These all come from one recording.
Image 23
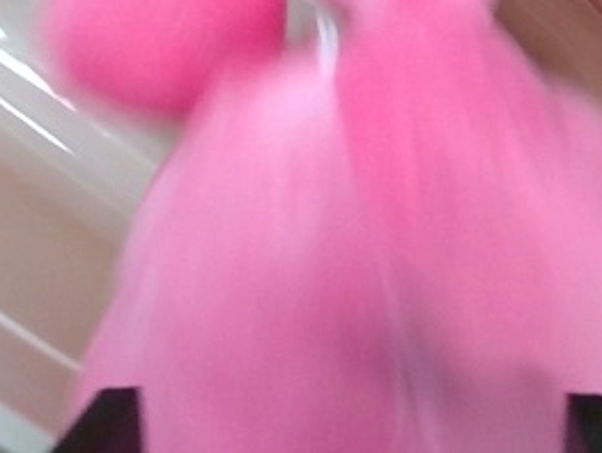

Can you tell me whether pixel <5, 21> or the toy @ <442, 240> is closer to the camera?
the toy @ <442, 240>
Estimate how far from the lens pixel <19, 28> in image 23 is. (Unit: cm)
39.4 cm
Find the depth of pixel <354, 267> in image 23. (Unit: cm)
19.4 cm
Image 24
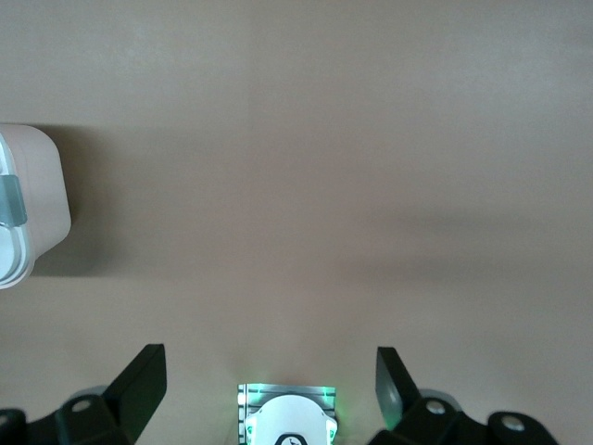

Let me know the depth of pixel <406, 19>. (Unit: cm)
52.7 cm
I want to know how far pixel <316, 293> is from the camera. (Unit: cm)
65.7 cm
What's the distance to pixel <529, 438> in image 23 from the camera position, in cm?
19.4 cm
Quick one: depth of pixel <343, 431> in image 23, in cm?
19.8 cm
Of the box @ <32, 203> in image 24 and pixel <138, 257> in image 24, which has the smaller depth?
the box @ <32, 203> in image 24
